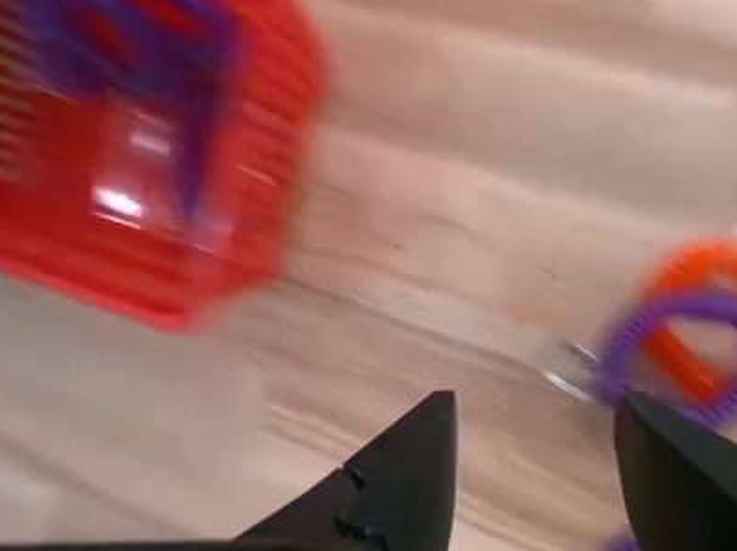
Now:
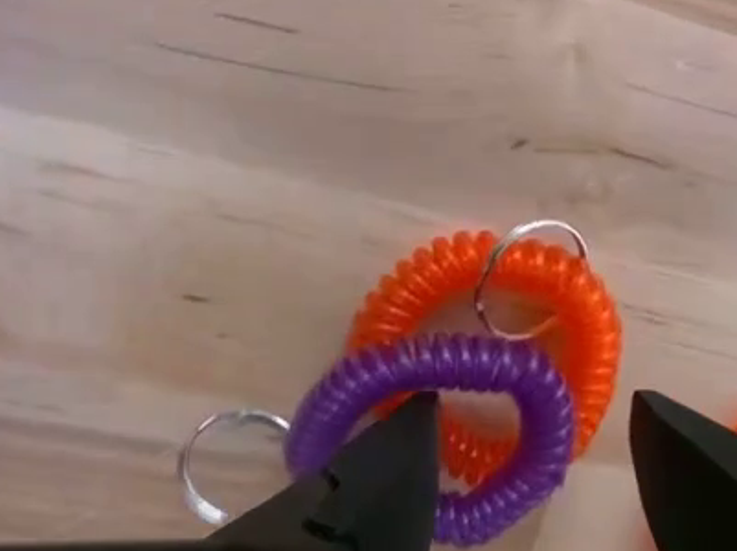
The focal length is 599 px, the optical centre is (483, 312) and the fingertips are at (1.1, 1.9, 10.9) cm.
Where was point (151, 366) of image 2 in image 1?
[517, 308]
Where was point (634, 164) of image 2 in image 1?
out of view
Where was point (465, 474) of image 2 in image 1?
[702, 390]
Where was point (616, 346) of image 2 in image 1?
out of view
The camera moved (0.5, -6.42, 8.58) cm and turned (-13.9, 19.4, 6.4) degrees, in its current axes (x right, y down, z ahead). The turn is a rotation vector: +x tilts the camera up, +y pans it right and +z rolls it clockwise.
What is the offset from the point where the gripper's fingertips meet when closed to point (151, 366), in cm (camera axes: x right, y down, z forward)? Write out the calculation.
In image 1: (517, 308)
Lens distortion: small
With the camera's turn undone = (517, 308) rotated by (13.9, -19.4, -6.4) degrees = (297, 163)
Shift in y = 163 − 366 = -203 px
Pixels from centre = 163 − 312 = -149 px
Depth = (focal length × move down − pixels from centre × move ahead) / shift = (599 × (-6.42) − (-149) × 8.58) / (-203) = (-3845.58 − (-1278.42)) / (-203) = -2567.16 / (-203) = 12.6 cm
Right of the camera = (x − centre x) × depth / focal length = (151 − 483) × 12.6 / 599 = -7.0 cm
Down from the camera = (y − centre y) × depth / focal length = (366 − 312) × 12.6 / 599 = 1.1 cm
From the fingertips = (right, down, depth) − fingertips = (-7.0, 1.1, 12.6) − (1.1, 1.9, 10.9) = (-8.1, -0.8, 1.7) cm
Between the fingers? no
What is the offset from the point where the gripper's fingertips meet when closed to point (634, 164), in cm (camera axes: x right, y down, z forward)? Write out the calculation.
In image 1: out of view, so can't triangulate
Depth ≈ 12.1 cm
Right of the camera = (x − centre x) × depth / focal length = (634 − 483) × 12.1 / 599 = 3.1 cm
Down from the camera = (y − centre y) × depth / focal length = (164 − 312) × 12.1 / 599 = -3.0 cm
From the fingertips = (right, down, depth) − fingertips = (3.1, -3.0, 12.1) − (1.1, 1.9, 10.9) = (2.0, -4.9, 1.2) cm
Between the fingers? no
